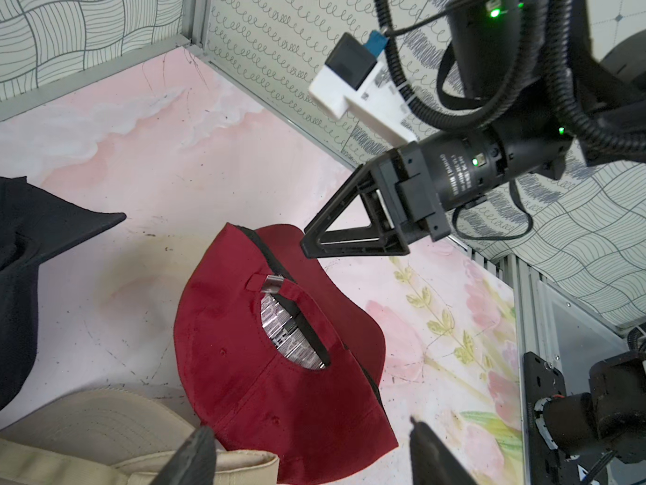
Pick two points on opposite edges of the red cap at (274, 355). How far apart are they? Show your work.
Actual span ≈ 20.2 cm
Edges: (200, 263), (365, 466)
Apparent span = √((365 − 200)² + (466 − 263)²) = 262 px
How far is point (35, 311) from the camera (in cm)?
23.2
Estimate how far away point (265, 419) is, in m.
0.262
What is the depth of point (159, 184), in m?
0.375
